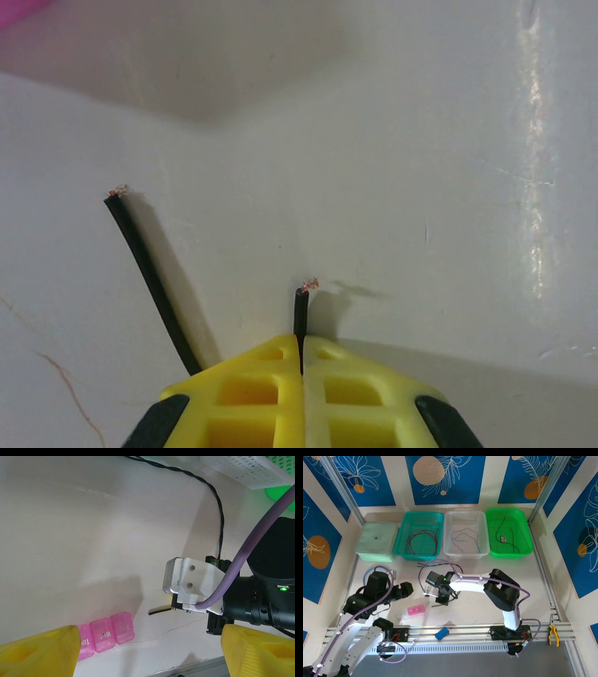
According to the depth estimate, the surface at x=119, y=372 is 99 mm from the camera.
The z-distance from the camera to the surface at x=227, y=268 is 90 mm.
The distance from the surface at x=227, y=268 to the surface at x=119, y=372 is 44 mm.
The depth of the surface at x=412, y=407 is 61 mm.
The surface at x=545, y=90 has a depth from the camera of 77 mm.
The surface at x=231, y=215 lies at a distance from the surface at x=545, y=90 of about 73 mm.
